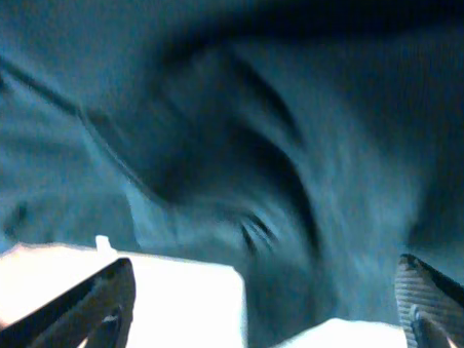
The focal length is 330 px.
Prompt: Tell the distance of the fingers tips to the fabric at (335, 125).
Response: 69 millimeters

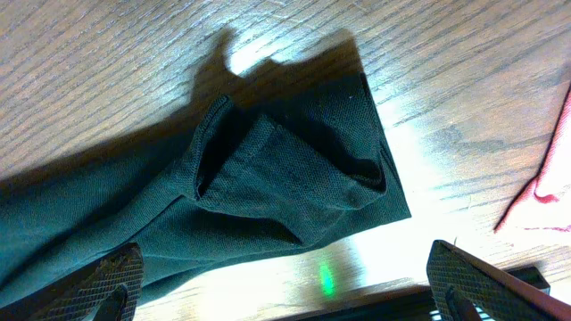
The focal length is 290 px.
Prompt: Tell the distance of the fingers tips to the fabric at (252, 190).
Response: 38 millimeters

